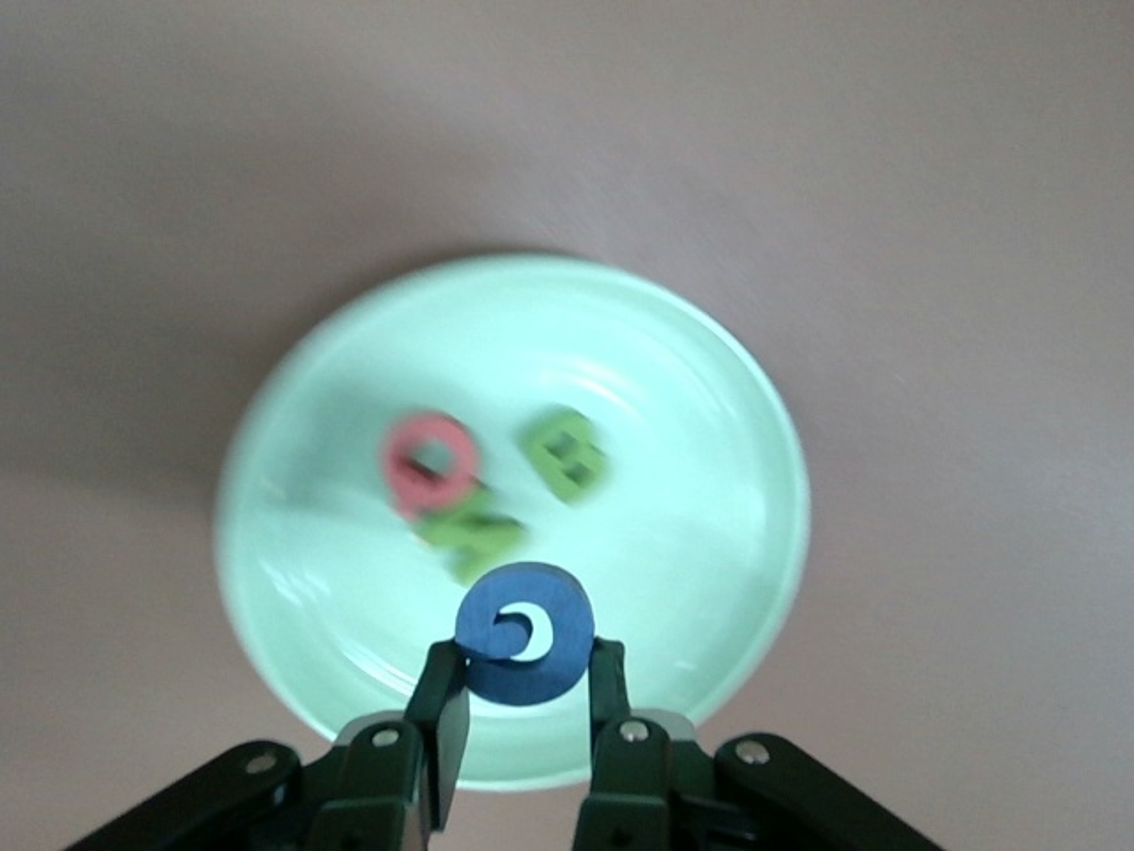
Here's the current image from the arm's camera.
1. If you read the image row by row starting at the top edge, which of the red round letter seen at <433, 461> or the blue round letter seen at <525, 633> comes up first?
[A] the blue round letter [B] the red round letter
B
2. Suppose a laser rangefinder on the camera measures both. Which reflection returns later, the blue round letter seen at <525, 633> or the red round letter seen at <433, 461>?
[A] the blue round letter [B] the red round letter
B
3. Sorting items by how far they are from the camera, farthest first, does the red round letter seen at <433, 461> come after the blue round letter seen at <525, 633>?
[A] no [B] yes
A
